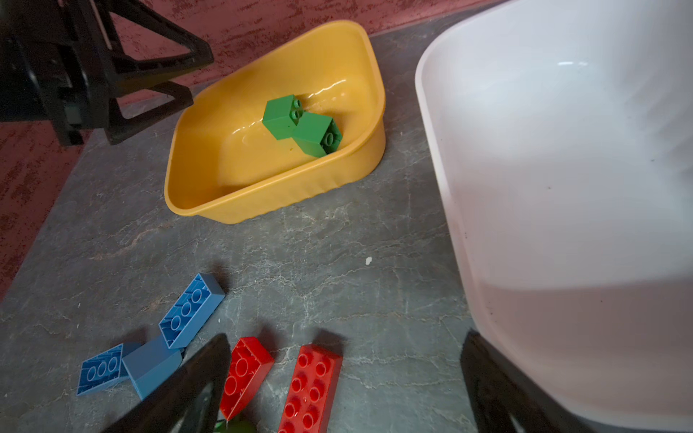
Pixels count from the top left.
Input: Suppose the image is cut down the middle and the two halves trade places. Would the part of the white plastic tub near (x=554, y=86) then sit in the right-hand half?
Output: no
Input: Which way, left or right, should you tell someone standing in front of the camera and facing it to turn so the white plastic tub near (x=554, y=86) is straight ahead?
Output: left
